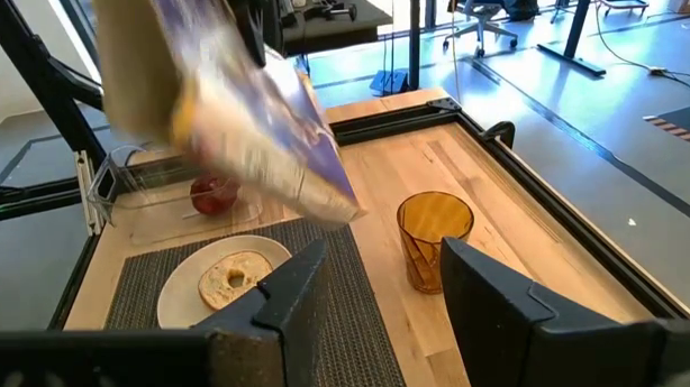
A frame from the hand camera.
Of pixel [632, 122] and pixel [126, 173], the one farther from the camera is pixel [632, 122].
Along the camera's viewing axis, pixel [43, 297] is 1.72 metres out.
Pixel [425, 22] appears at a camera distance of 4.05 metres.
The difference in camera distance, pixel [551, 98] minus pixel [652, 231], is 1.12 metres.
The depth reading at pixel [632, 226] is 1.70 metres.
